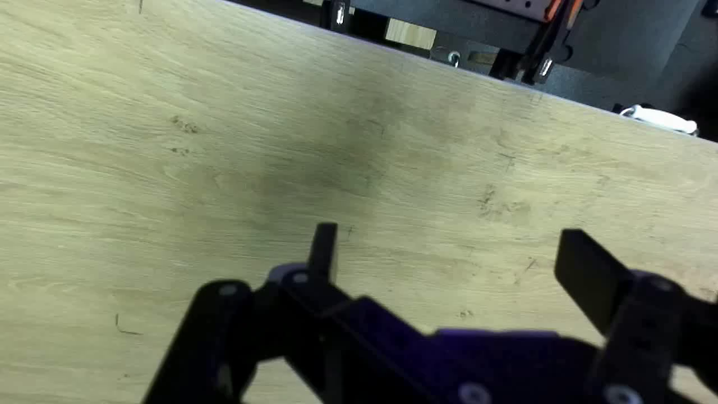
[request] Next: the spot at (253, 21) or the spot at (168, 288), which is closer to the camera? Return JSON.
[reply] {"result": "spot at (253, 21)"}
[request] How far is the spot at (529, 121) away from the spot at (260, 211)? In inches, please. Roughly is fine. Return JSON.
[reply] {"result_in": 12}
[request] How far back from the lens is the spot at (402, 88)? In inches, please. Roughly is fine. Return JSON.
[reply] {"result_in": 17}
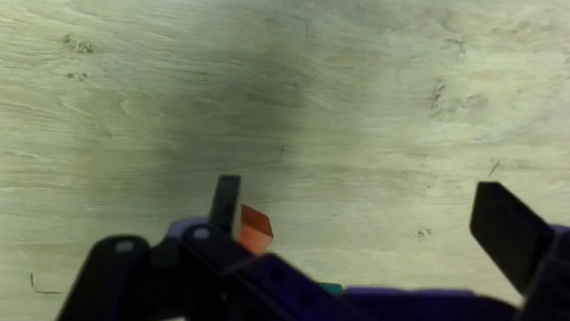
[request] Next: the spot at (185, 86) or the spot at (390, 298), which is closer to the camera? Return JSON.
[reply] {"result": "spot at (390, 298)"}
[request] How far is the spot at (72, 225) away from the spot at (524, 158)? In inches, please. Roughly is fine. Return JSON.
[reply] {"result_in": 19}
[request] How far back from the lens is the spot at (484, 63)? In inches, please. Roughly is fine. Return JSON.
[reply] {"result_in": 17}
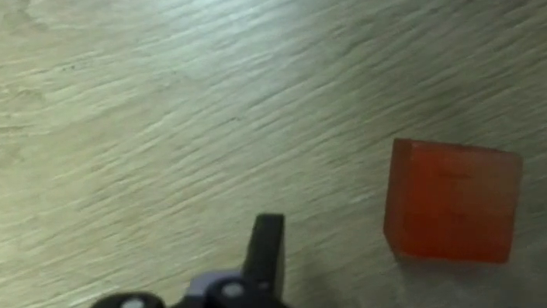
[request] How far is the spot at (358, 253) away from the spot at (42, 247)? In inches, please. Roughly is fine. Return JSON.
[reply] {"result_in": 5}
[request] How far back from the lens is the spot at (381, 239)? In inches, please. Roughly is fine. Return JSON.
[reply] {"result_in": 9}
